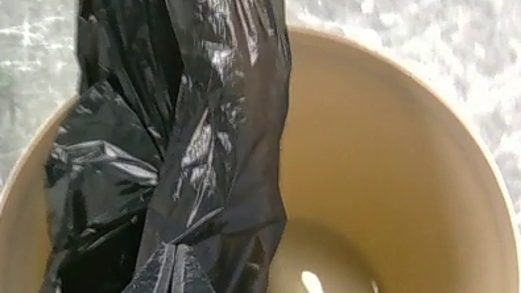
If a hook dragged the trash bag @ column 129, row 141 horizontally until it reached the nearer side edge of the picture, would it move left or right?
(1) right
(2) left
(2) left
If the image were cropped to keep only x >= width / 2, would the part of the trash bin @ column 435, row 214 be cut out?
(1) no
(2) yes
(1) no
